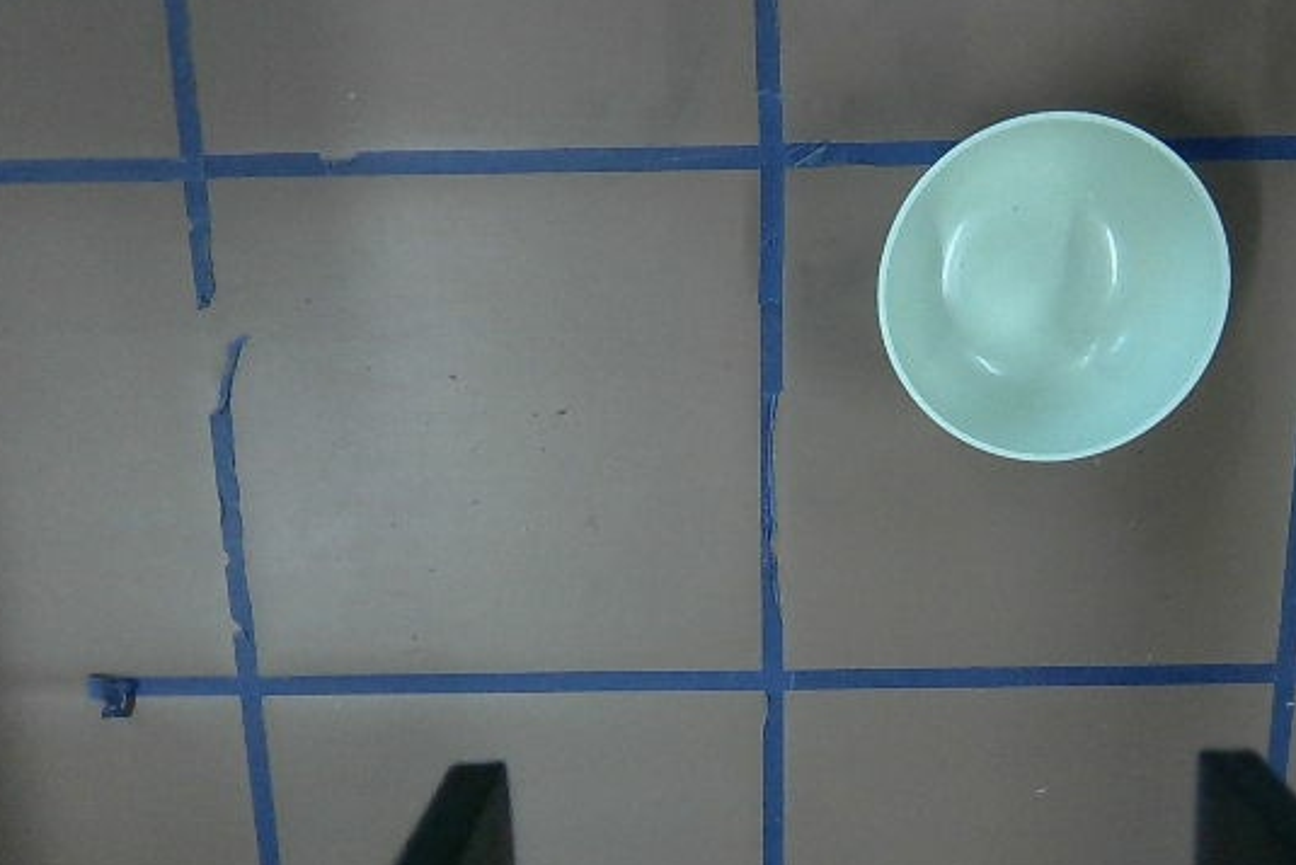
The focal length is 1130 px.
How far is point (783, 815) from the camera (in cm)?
53.7
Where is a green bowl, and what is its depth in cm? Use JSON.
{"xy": [1057, 272], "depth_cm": 47.6}
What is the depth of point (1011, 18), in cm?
46.1
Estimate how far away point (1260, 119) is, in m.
0.468
